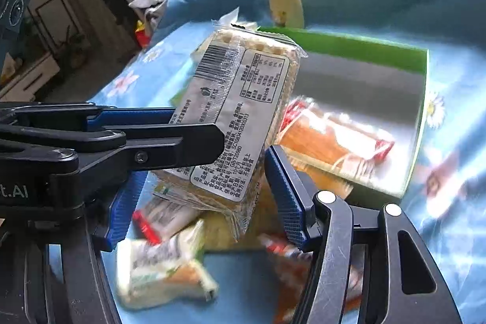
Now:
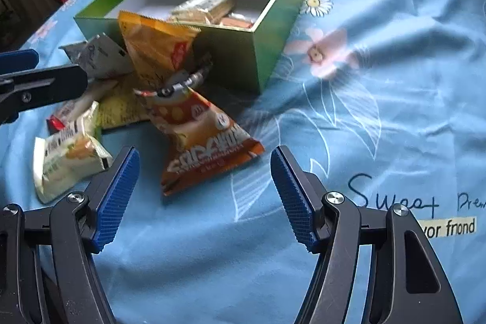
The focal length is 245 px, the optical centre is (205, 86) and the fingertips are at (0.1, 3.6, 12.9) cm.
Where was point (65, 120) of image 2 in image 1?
[161, 232]
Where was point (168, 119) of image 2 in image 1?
[297, 275]
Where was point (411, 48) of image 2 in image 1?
out of view
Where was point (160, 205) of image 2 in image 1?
out of view
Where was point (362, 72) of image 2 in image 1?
[468, 204]
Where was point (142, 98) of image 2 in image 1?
[269, 250]
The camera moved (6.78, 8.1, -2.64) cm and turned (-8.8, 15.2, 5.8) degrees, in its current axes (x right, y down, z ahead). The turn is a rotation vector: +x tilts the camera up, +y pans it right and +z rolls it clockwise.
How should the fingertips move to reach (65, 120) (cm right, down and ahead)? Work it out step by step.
Match in image 1: (161, 232)
Lens distortion: too large to triangulate
Depth ≈ 23.8 cm
Right of the camera ≈ -15.6 cm
Down from the camera ≈ 3.8 cm
From the fingertips = (right, down, depth) − fingertips = (-15.6, 3.8, 23.8) − (0.1, 3.6, 12.9) = (-15.7, 0.2, 10.9) cm
Between the fingers? no
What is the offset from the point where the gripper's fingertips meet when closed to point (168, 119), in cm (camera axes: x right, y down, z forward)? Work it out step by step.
Match in image 1: (297, 275)
Lens distortion: too large to triangulate
Depth ≈ 18.2 cm
Right of the camera = (x − centre x) × depth / focal length = (168 − 205) × 18.2 / 245 = -2.7 cm
Down from the camera = (y − centre y) × depth / focal length = (119 − 86) × 18.2 / 245 = 2.5 cm
From the fingertips = (right, down, depth) − fingertips = (-2.7, 2.5, 18.2) − (0.1, 3.6, 12.9) = (-2.8, -1.1, 5.3) cm
Between the fingers? no
